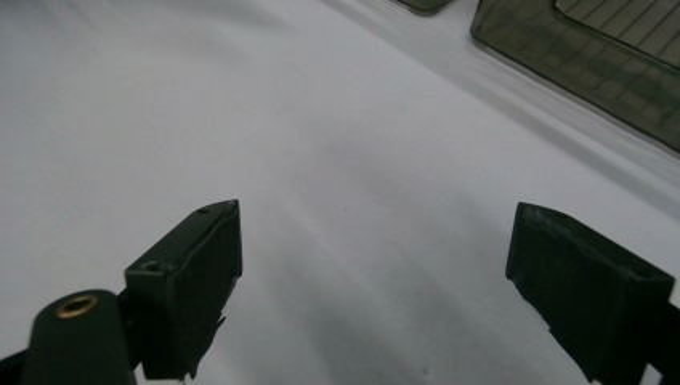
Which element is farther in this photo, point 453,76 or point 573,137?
point 453,76

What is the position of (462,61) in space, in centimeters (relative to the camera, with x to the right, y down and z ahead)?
(6.5, -7.0, 18.5)

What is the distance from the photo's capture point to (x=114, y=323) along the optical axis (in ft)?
0.179

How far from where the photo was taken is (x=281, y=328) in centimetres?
12.0

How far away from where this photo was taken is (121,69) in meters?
0.194

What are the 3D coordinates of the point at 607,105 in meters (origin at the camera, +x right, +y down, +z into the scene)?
(0.122, -0.040, 0.157)

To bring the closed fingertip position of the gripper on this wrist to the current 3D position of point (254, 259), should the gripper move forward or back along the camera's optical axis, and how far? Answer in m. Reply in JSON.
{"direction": "forward", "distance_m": 0.021}

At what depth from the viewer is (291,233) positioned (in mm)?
138

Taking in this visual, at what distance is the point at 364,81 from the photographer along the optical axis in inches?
7.10

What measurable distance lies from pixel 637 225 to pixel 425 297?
0.089 meters

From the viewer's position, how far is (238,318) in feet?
0.400

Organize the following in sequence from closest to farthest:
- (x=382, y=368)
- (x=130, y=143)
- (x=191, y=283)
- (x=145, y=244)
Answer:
(x=191, y=283), (x=382, y=368), (x=145, y=244), (x=130, y=143)

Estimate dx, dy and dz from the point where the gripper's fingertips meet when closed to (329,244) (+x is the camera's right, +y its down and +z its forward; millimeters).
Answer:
(-13, 14, 23)

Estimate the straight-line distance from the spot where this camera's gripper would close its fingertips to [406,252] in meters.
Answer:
0.030

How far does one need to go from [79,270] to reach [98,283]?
0.011 metres

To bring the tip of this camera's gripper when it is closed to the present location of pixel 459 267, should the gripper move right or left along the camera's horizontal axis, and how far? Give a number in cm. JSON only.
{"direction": "right", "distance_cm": 3.5}

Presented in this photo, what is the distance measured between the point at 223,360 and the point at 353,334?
0.144 ft

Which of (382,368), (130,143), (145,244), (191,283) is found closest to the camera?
(191,283)

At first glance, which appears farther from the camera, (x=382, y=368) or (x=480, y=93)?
(x=480, y=93)

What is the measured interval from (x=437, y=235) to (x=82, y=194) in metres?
0.152

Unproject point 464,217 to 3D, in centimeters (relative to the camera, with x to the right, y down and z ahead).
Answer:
(4.9, 1.0, 13.8)

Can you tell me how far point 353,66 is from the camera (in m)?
0.186

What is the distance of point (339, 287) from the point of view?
0.413 feet

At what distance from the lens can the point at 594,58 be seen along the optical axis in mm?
149

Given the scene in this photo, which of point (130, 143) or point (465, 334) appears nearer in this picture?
point (465, 334)

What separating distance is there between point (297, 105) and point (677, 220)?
0.166 meters

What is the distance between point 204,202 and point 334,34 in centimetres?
12.2
